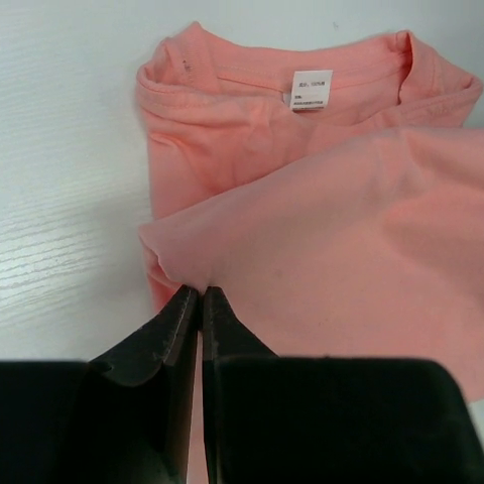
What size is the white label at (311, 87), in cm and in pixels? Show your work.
True span ~ 2.2 cm
Opposite edges: (311, 71), (311, 109)
Span in the image = 109 - 71 = 38 px
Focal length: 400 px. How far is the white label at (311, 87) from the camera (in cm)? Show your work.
Depth = focal length * true span / span in the image = 400 * 2.2 / 38 = 23.2 cm
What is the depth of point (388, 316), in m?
0.24
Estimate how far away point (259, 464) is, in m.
0.03
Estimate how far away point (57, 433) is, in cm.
3.1
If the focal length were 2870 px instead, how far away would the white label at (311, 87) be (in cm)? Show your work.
Depth = focal length * true span / span in the image = 2870 * 2.2 / 38 = 166.2 cm
